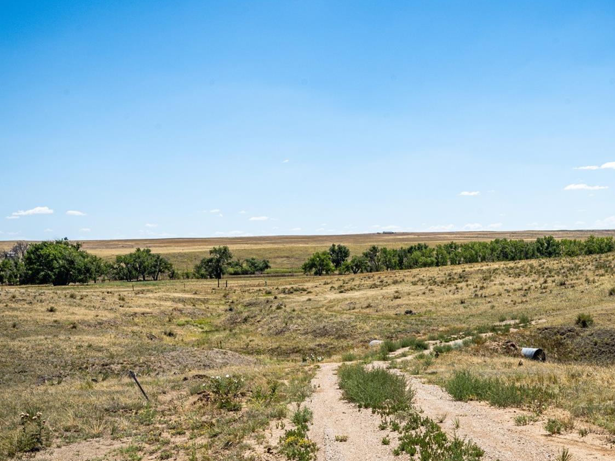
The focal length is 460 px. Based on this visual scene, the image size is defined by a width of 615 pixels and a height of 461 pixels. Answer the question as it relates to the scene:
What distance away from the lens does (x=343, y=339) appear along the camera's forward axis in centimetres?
3936

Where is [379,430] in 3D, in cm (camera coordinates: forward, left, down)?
(1273, -205, 558)

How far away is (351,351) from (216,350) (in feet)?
32.2

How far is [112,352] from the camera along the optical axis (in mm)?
30992

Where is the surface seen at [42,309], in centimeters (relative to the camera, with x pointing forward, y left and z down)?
(4615, 2441, 736)

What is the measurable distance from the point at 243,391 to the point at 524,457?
12.0m

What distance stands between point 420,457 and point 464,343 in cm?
1963

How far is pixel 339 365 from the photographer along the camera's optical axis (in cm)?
2688

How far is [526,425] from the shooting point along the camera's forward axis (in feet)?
39.1

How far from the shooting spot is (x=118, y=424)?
15.2 meters

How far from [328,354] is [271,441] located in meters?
23.4

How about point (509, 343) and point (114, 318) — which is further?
point (114, 318)

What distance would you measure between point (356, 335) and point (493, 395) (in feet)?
82.3

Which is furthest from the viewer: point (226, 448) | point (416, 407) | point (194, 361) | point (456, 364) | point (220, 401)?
point (194, 361)

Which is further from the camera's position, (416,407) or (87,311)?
(87,311)

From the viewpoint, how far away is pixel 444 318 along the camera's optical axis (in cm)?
4178

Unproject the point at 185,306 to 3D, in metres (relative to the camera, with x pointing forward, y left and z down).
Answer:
(64.65, 16.11, 10.32)

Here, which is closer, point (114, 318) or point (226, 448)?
point (226, 448)

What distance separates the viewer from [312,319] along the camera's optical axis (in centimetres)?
4723

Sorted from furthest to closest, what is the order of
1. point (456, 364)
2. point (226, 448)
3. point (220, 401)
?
point (456, 364), point (220, 401), point (226, 448)

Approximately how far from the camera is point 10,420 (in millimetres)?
15668

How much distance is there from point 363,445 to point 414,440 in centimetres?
134

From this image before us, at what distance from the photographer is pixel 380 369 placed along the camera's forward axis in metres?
19.2
